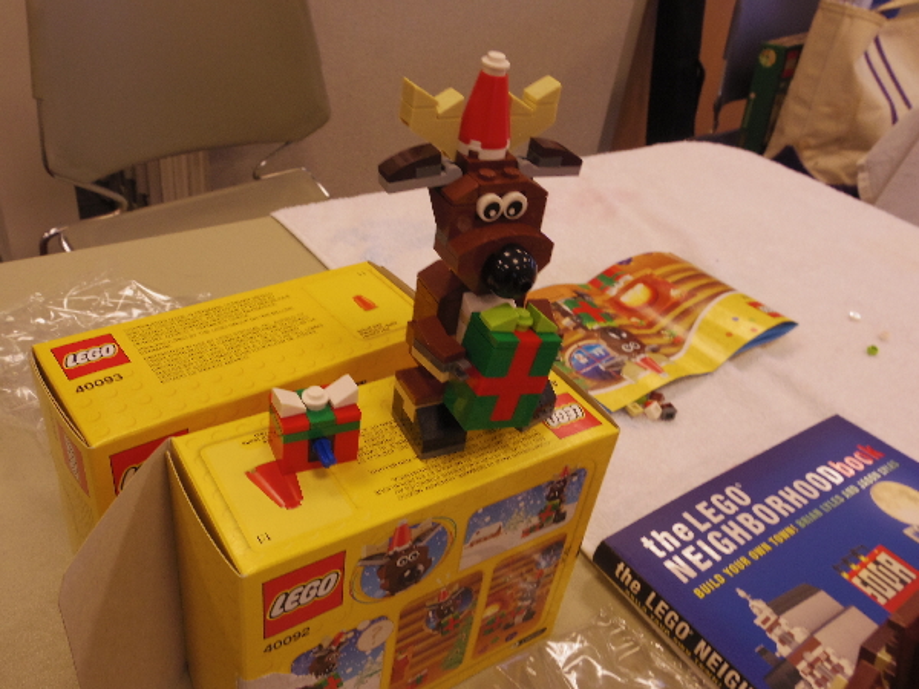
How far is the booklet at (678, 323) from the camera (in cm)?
57.3
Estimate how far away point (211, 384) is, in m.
0.30
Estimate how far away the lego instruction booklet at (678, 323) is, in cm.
57.3
